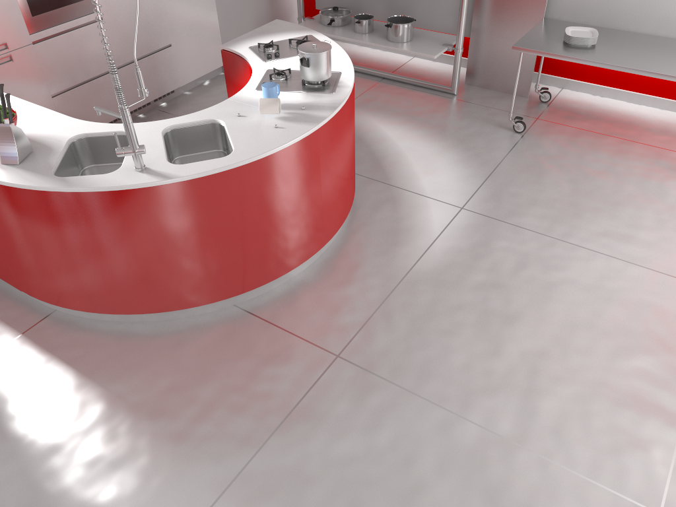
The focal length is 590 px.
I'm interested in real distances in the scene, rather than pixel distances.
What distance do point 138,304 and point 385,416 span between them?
1.38m

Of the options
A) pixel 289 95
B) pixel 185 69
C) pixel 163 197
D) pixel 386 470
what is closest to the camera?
pixel 386 470

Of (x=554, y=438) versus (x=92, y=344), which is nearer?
(x=554, y=438)

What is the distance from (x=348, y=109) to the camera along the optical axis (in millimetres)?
3275

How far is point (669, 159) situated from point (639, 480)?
277cm

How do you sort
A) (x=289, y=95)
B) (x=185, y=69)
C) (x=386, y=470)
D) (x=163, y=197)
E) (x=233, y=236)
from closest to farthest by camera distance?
(x=386, y=470) → (x=163, y=197) → (x=233, y=236) → (x=289, y=95) → (x=185, y=69)

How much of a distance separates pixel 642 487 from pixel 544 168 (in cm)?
246

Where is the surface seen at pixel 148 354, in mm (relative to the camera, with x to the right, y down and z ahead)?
(-962, 514, 2968)

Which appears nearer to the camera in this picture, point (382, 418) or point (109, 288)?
point (382, 418)

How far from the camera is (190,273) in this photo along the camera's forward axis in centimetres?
294

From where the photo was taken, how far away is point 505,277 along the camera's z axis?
3.35m

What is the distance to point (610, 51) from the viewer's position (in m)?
4.14

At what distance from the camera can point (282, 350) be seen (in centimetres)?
297

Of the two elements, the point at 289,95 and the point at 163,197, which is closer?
the point at 163,197

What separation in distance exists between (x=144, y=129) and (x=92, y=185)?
525 mm

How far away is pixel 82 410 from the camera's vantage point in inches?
107

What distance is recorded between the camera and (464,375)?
111 inches

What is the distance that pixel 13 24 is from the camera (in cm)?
388

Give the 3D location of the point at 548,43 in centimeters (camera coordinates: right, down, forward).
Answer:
(154, -153, 427)

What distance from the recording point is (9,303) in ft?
10.8

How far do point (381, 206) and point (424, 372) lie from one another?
141 cm

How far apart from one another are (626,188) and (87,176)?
134 inches

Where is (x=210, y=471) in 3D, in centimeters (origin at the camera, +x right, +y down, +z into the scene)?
(-54, 92, 247)
